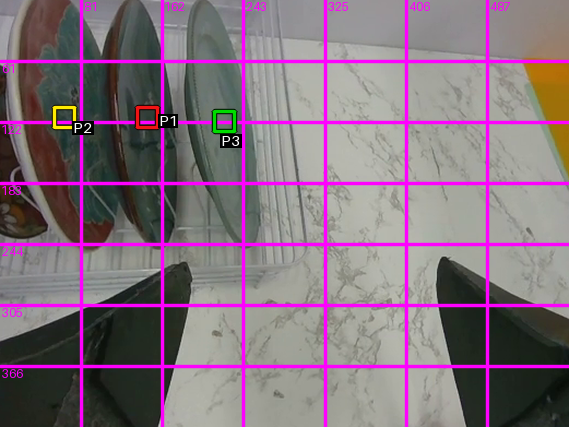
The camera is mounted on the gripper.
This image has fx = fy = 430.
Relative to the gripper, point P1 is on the left.
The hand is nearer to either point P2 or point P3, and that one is point P3.
